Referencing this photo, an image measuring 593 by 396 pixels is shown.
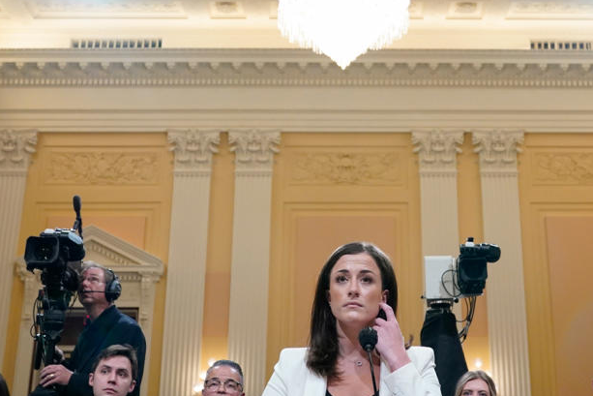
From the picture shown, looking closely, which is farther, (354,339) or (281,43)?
(281,43)

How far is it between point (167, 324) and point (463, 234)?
4311 mm

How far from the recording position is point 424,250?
11.3 meters

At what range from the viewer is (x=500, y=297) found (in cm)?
1096

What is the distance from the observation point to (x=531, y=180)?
457 inches

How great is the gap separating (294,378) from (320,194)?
959cm

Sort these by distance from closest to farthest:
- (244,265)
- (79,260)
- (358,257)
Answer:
(358,257) < (79,260) < (244,265)

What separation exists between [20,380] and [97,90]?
13.9 ft

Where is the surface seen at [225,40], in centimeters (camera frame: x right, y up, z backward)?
(-108, 244, -1232)

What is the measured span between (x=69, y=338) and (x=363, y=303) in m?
10.0

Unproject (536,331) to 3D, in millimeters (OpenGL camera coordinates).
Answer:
(3322, -1845, -10953)

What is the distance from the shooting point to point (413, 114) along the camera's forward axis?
468 inches

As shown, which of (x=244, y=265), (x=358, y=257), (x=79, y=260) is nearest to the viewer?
(x=358, y=257)

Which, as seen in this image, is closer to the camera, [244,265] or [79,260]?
[79,260]

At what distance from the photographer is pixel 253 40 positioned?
484 inches

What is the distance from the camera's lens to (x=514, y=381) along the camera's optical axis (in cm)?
1064

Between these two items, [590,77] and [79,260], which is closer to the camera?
[79,260]

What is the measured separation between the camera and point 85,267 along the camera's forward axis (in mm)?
4297

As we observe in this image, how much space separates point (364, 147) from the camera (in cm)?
1196

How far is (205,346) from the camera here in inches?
439

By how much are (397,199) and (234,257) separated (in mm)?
2485

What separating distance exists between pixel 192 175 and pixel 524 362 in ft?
17.6

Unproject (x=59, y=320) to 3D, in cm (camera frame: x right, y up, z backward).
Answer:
(-113, -58, -397)
